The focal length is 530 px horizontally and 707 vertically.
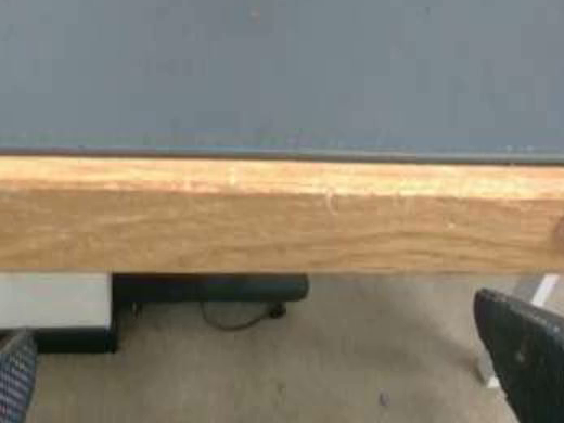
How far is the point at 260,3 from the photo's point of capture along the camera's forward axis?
20.9 cm

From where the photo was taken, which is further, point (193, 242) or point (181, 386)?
point (181, 386)

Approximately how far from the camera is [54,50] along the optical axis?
159mm

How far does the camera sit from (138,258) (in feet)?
0.436

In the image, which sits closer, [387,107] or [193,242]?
[193,242]

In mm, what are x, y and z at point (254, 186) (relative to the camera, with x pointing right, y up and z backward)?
(-7, 4, -132)

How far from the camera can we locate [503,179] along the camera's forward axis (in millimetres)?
152

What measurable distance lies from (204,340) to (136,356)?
0.490 ft

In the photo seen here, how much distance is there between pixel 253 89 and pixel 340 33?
2.08 inches

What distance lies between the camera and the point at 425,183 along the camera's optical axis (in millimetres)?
145

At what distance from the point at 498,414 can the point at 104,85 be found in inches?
45.70

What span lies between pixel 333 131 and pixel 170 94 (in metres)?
0.046

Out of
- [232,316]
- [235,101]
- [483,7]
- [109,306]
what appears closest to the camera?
[235,101]

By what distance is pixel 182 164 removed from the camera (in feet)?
0.431

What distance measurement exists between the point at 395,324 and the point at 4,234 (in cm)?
119.7

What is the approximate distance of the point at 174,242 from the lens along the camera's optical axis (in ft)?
0.436

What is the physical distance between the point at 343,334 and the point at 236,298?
0.250 m

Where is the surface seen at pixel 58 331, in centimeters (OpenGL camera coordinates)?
(-43.7, -17.5, -97.7)

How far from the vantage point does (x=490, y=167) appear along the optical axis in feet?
0.511

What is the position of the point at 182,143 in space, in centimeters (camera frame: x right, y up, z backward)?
(-2.6, 1.3, -13.6)

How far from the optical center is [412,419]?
108.2 centimetres

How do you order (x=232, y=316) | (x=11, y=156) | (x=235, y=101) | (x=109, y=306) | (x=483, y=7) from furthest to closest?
(x=232, y=316), (x=109, y=306), (x=483, y=7), (x=235, y=101), (x=11, y=156)

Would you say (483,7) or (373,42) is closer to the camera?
(373,42)
